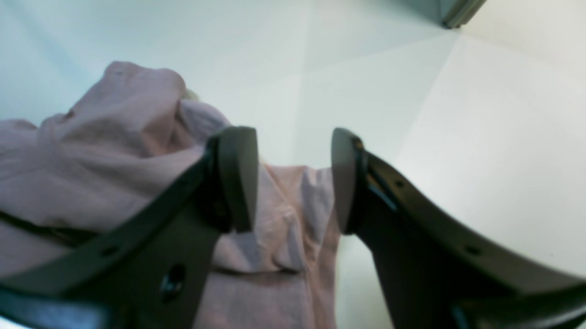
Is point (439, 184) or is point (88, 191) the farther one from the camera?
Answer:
point (439, 184)
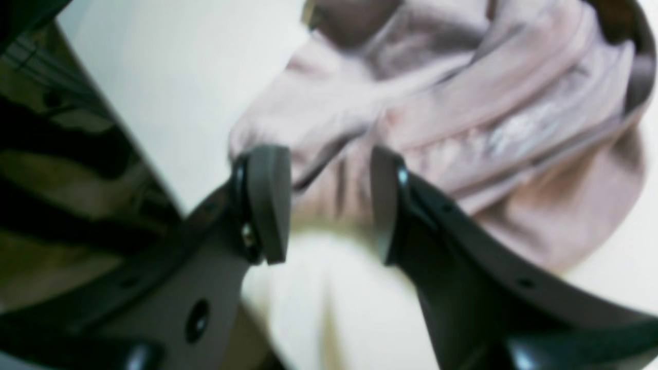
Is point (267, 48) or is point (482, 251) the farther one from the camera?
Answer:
point (267, 48)
